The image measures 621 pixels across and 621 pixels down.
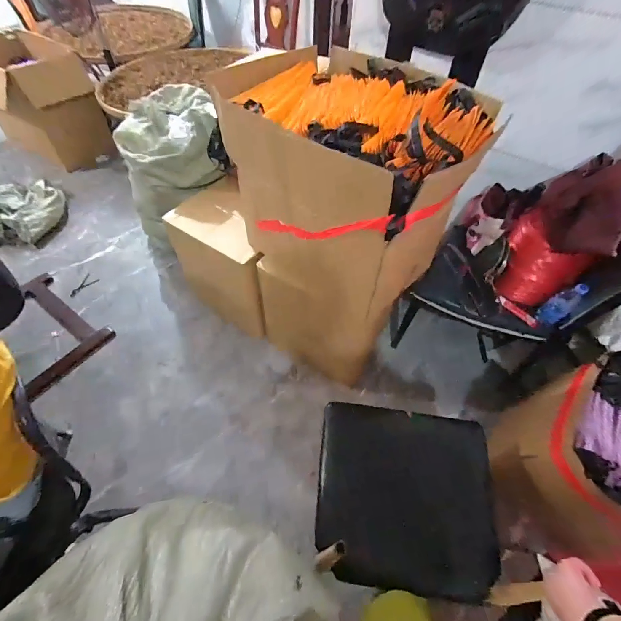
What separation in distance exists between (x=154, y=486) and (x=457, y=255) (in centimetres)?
152.5

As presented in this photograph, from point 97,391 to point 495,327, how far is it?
6.305ft

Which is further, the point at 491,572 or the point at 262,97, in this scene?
the point at 262,97

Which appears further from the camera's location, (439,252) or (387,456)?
(439,252)

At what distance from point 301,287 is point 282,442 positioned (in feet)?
2.120

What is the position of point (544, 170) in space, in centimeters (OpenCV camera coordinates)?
(94.7, -56.5, 135.5)

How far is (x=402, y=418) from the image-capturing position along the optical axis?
102.0 cm

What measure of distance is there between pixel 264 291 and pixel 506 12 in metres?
1.211

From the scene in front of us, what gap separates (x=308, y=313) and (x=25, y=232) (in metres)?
1.927

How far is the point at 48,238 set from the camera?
2.194 m

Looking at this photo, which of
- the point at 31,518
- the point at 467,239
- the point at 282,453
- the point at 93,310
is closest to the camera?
the point at 31,518

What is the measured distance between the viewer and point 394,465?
98.8 cm

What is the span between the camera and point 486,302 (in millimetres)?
1310

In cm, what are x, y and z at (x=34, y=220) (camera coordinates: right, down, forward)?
(-173.4, -56.5, 210.2)

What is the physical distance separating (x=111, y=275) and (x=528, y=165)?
2273 mm

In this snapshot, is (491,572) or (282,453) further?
(282,453)

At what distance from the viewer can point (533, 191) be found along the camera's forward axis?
4.219ft

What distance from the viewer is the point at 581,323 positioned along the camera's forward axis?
3.981ft

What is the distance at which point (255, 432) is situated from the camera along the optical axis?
4.550 feet

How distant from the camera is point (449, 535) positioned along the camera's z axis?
0.880m

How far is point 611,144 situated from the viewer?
111.0 centimetres

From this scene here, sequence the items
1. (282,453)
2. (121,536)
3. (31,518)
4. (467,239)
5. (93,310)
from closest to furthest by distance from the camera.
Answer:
(121,536) → (31,518) → (282,453) → (467,239) → (93,310)

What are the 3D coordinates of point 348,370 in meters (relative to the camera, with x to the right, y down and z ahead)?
(0.162, 0.254, 1.419)
